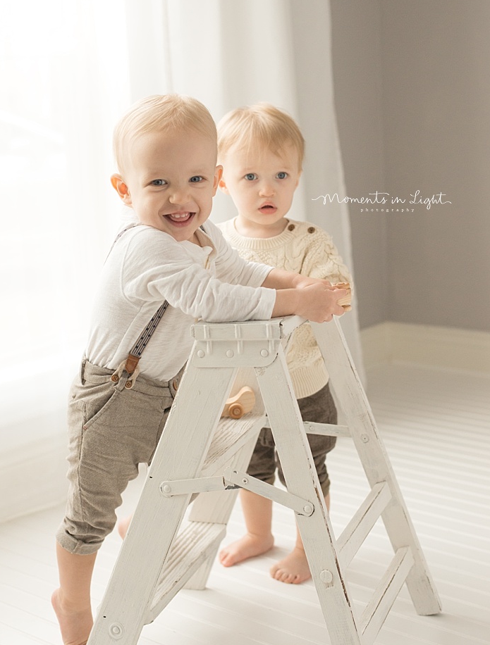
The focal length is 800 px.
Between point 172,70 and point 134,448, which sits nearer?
point 134,448

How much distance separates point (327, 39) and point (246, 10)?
0.40m

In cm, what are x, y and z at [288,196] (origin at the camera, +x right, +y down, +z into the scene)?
(9, -26, 163)

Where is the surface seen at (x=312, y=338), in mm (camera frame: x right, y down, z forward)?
(141, 33, 1655)

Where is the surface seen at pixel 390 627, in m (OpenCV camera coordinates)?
(0.27, 0.57, 1.48)

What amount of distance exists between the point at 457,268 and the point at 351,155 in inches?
23.6

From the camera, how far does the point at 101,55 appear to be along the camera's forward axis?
2.05 m

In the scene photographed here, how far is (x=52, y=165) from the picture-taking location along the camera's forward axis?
6.49 ft

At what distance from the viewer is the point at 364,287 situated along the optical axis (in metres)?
3.20

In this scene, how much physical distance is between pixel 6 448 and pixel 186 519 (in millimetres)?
613

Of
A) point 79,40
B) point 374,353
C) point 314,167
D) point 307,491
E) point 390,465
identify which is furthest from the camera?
point 374,353

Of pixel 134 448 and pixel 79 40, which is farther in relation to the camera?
pixel 79 40

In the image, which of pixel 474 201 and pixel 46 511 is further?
pixel 474 201

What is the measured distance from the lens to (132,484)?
7.21 feet

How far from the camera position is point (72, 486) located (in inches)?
51.7

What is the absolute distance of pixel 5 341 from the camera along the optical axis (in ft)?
6.44

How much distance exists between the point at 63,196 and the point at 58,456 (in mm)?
675

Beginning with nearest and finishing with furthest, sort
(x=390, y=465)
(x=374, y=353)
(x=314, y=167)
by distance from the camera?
1. (x=390, y=465)
2. (x=314, y=167)
3. (x=374, y=353)

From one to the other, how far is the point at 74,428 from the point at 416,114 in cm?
222

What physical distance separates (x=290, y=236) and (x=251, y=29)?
0.94 m

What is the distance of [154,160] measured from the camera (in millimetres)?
1185

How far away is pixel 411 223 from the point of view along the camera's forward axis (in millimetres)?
3175

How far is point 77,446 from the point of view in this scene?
1.29m
